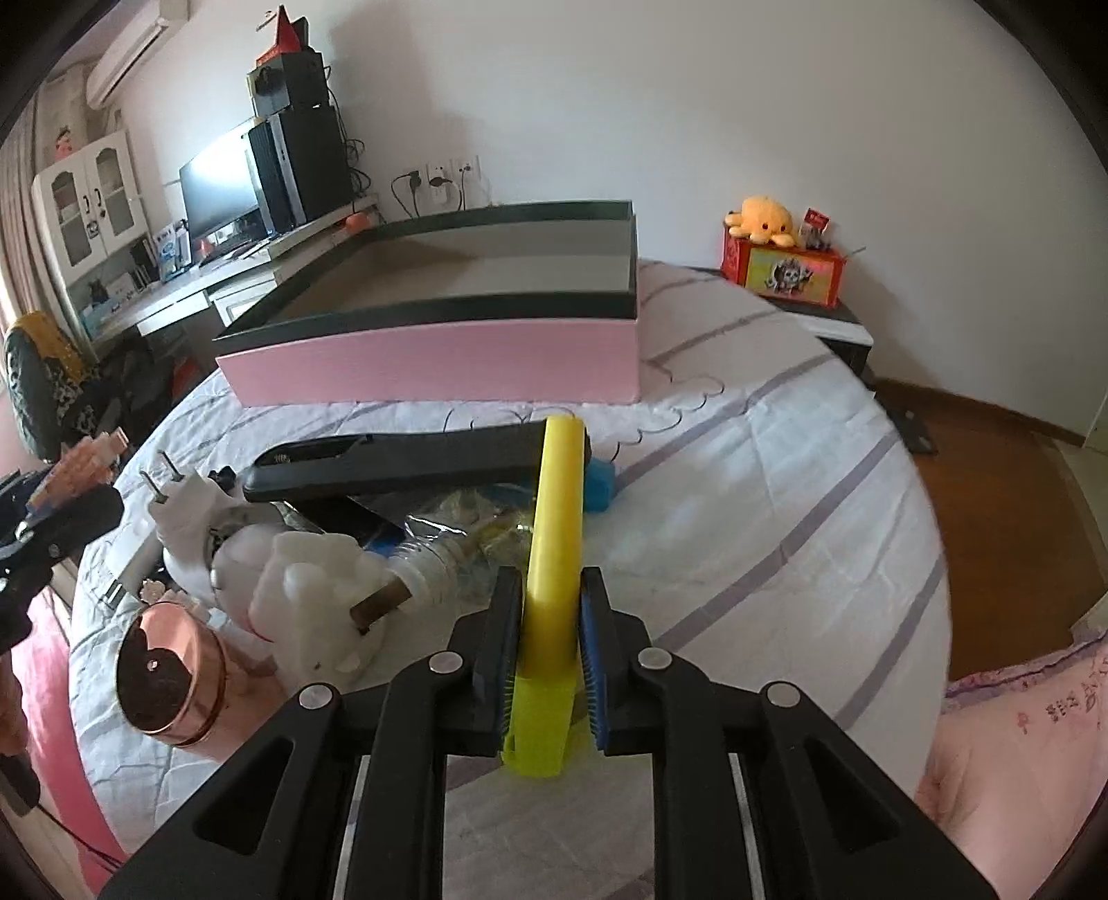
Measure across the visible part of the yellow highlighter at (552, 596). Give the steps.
Physical size ≈ 1.3 cm
Endpoints: (526, 593), (578, 600)
Apparent size = √((578 - 526)² + (600 - 593)²) = 52 px
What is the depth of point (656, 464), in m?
0.175
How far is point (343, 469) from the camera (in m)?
0.155
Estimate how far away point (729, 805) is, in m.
0.040
